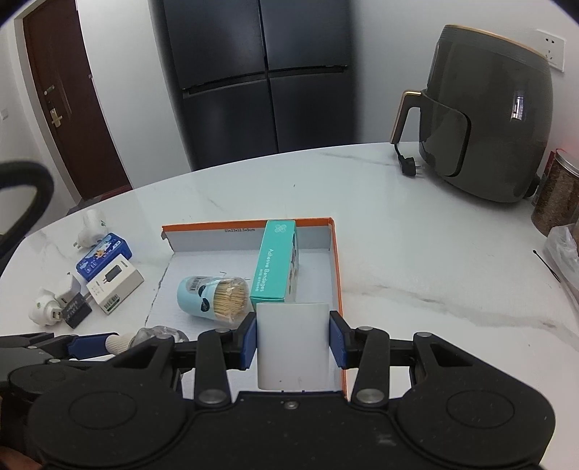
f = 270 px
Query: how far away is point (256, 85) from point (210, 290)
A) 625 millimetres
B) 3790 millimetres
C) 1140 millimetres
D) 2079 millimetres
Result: C)
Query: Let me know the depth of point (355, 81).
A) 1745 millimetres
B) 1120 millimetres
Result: B)
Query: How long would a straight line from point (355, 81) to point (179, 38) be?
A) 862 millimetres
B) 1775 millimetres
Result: A)
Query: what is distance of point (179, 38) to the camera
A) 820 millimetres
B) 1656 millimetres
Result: A)
